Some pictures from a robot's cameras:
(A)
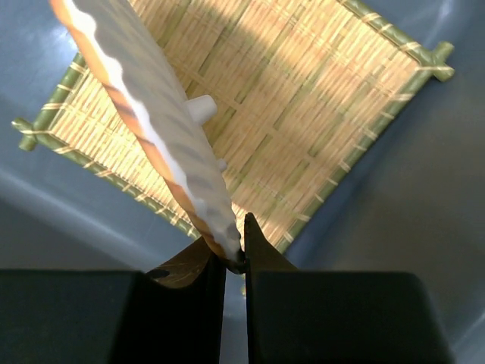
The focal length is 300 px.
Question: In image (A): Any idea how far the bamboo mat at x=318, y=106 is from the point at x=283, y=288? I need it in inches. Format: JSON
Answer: {"estimate_in": 7.4}

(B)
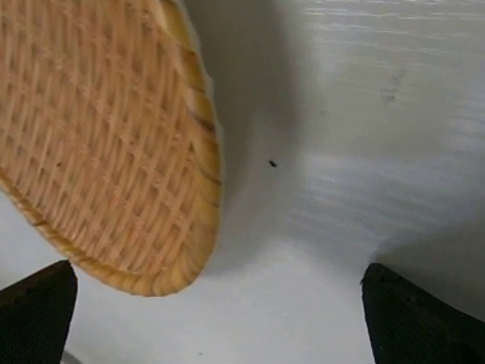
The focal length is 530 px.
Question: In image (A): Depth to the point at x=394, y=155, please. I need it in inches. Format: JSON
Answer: {"estimate_in": 7.8}

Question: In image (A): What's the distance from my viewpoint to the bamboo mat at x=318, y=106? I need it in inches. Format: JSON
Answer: {"estimate_in": 8.1}

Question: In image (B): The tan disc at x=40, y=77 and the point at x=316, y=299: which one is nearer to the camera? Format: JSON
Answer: {"estimate": "point at x=316, y=299"}

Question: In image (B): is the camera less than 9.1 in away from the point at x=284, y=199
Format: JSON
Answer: {"estimate": true}

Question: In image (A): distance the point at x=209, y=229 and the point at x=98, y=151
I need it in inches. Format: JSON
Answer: {"estimate_in": 6.8}

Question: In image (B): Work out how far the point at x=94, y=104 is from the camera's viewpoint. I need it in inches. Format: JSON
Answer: {"estimate_in": 6.9}

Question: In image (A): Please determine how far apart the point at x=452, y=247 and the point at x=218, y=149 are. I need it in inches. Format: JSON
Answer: {"estimate_in": 6.0}

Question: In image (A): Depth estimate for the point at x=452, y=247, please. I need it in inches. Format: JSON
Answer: {"estimate_in": 5.2}

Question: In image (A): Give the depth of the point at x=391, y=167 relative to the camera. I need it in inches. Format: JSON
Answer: {"estimate_in": 7.7}

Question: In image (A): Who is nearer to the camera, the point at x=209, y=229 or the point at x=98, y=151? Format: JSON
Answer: {"estimate": "point at x=209, y=229"}

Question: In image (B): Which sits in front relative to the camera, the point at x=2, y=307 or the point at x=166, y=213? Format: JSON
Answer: {"estimate": "point at x=2, y=307"}

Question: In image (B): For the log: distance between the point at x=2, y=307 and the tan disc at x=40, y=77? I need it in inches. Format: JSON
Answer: {"estimate_in": 4.2}

